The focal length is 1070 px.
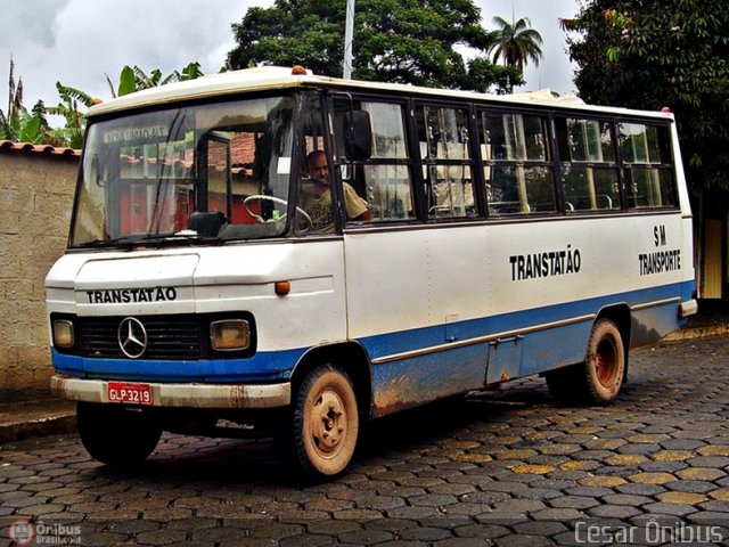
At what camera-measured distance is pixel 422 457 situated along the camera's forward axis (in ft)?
24.4

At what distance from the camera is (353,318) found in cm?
677

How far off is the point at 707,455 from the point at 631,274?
3291 millimetres

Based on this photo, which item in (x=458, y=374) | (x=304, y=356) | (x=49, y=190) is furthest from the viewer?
(x=49, y=190)

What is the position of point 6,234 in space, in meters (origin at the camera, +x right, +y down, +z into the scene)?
(-3.29, -0.36, 9.85)

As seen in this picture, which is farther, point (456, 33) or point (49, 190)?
point (456, 33)

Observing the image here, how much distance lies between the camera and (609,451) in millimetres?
7281

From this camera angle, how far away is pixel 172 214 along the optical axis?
683 centimetres

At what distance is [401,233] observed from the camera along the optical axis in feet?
23.8

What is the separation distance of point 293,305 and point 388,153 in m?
1.51

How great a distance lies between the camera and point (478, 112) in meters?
8.24

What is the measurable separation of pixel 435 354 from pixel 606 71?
1158 centimetres

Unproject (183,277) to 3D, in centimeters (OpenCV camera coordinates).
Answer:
(-105, 2, 625)

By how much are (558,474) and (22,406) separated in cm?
529

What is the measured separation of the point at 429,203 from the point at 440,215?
14 centimetres

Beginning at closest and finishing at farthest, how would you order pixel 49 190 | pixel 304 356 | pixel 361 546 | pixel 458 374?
pixel 361 546 < pixel 304 356 < pixel 458 374 < pixel 49 190

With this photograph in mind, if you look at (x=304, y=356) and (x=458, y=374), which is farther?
(x=458, y=374)

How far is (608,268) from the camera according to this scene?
968 centimetres

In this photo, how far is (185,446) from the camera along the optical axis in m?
8.40

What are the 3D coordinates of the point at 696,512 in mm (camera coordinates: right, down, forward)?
(1727, 1241, 5586)

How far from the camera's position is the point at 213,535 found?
551 cm

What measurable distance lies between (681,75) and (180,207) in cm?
1198

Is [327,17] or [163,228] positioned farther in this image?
[327,17]
